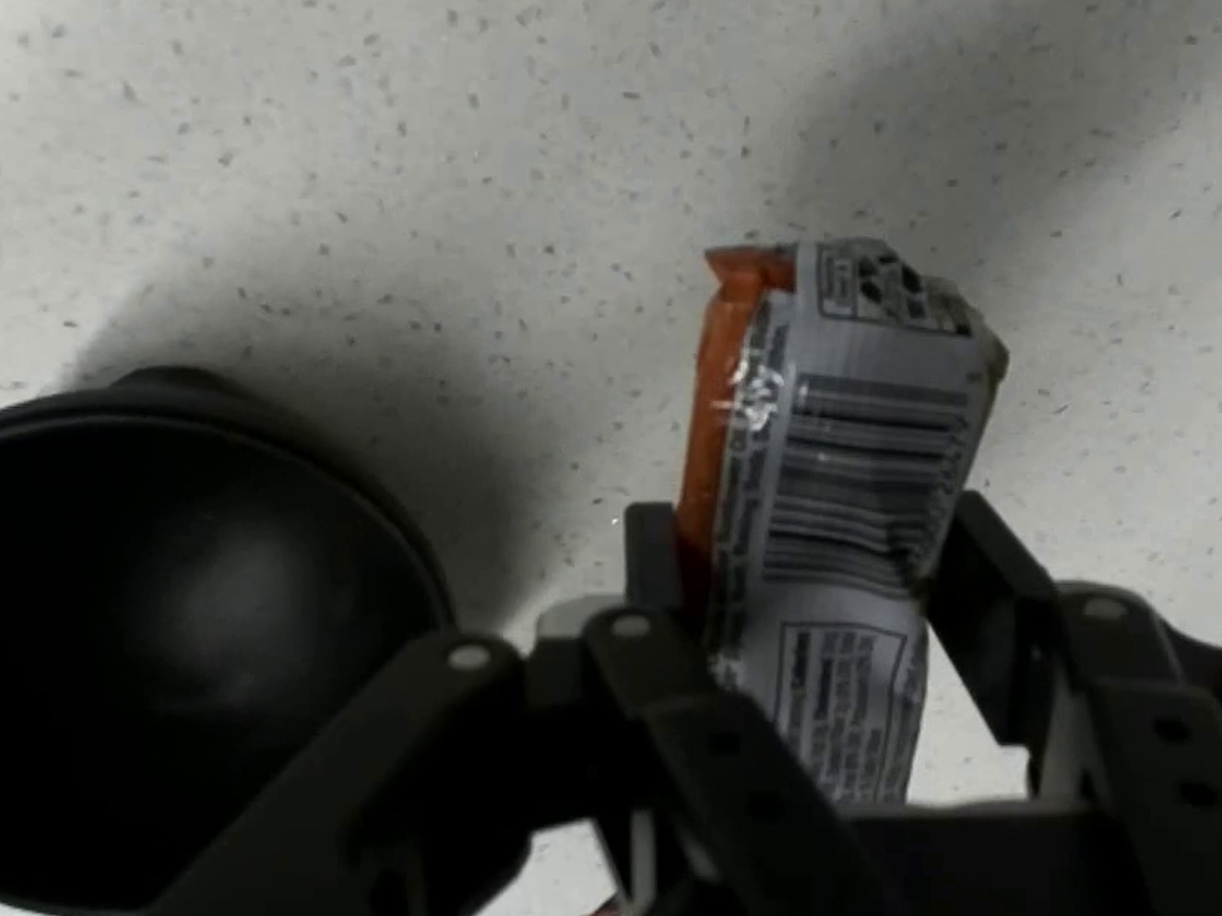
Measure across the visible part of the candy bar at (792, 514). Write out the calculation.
Real span ≈ 3.7 cm
Opposite edges: (678, 501), (948, 533)
Span in pixels = √((948 - 678)² + (533 - 501)²) = 272 px
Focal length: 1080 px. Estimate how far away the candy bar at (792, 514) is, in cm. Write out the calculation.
Distance = focal length · real span / span in pixels = 1080 · 3.7 / 272 = 14.7 cm
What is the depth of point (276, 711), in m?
0.28
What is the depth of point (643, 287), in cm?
26.5
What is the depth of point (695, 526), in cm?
15.3
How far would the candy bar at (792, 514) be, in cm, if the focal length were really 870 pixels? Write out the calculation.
Distance = focal length · real span / span in pixels = 870 · 3.7 / 272 = 11.8 cm
